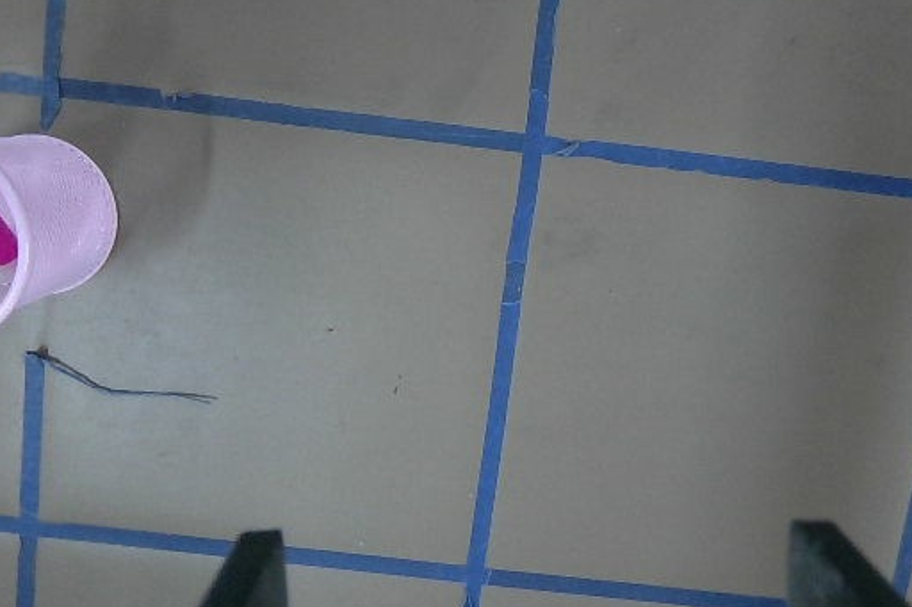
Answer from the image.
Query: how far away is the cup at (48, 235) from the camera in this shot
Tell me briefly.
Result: Somewhere near 13.8 inches.
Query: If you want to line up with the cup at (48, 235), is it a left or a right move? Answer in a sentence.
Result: The answer is left.
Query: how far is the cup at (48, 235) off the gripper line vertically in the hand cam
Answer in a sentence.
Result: Offset is 1.6 inches up.
